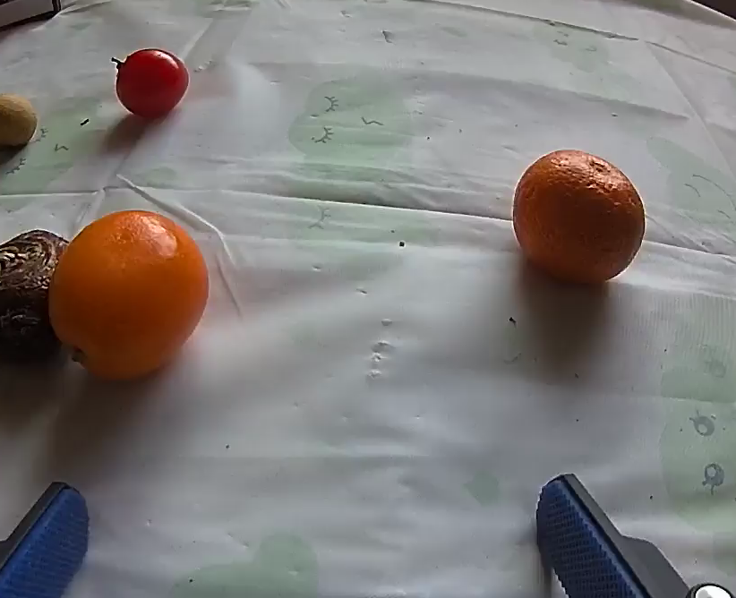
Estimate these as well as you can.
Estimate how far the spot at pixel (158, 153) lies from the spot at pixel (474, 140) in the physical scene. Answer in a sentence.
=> As the crow flies, the spot at pixel (474, 140) to the spot at pixel (158, 153) is 11.7 centimetres.
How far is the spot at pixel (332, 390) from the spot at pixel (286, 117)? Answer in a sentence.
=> The Euclidean distance from the spot at pixel (332, 390) to the spot at pixel (286, 117) measures 11.9 centimetres.
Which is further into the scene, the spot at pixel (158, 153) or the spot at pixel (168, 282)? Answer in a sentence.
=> Between the spot at pixel (158, 153) and the spot at pixel (168, 282), the object deeper in the scene is the spot at pixel (158, 153).
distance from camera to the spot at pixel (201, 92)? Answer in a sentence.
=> From the lens, the spot at pixel (201, 92) is about 21.2 centimetres away.
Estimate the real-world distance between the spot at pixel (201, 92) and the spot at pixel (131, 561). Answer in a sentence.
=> The spot at pixel (201, 92) and the spot at pixel (131, 561) sit about 18.4 centimetres from each other.
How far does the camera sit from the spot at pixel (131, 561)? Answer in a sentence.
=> The spot at pixel (131, 561) appears at a camera distance of 9.8 centimetres.
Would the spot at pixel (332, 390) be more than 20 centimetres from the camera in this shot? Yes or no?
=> no
